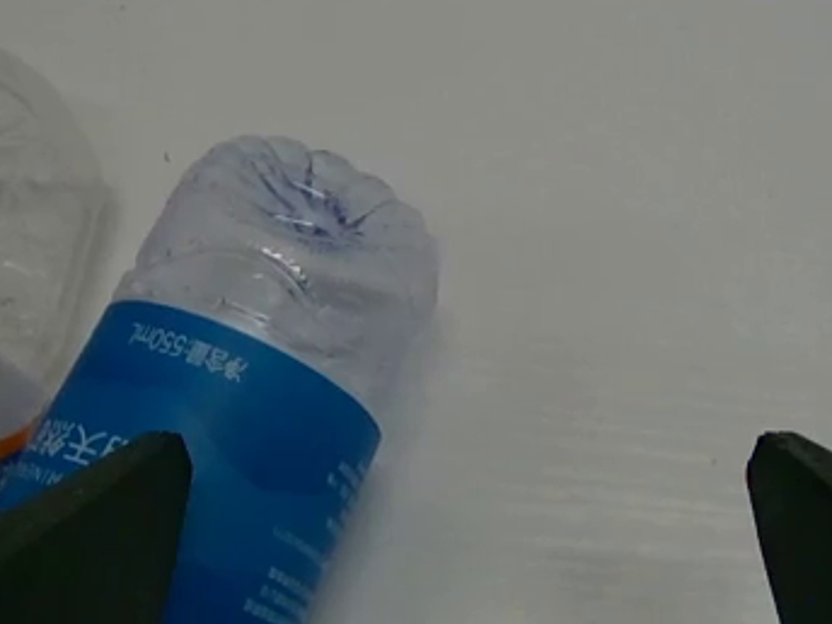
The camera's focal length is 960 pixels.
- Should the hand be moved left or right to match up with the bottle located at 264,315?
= left
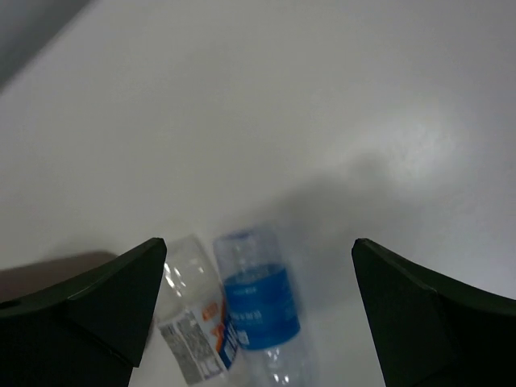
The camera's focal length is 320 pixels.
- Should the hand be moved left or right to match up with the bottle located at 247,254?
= left
